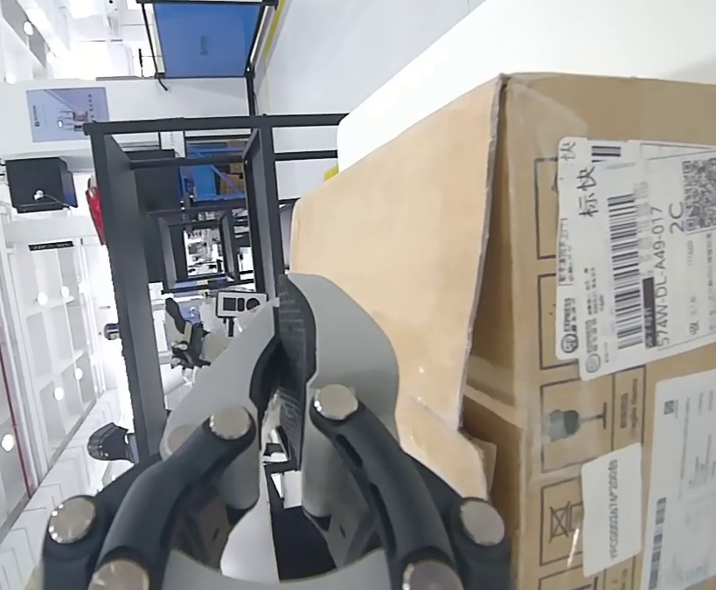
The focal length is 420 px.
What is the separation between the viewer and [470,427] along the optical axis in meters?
0.181

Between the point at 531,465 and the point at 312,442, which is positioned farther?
the point at 531,465

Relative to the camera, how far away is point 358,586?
6.2cm

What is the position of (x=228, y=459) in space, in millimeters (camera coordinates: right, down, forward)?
(-24, 31, 77)

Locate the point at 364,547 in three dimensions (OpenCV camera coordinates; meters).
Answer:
(0.001, 0.046, 0.077)

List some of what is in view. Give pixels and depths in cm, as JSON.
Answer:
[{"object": "box", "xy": [622, 366], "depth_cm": 17.1}]

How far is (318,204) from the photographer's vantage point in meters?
0.349

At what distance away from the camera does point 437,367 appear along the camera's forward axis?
7.18 inches

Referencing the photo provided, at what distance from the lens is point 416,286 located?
19.6 cm

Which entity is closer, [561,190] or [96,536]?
[96,536]

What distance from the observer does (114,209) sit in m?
0.745

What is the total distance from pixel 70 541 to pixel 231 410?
0.111ft

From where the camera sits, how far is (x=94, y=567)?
0.061 meters

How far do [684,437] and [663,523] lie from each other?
37 millimetres

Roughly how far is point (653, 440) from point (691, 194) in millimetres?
97

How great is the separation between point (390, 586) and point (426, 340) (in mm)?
131

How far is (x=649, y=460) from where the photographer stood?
0.182 metres

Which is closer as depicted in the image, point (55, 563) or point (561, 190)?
point (55, 563)
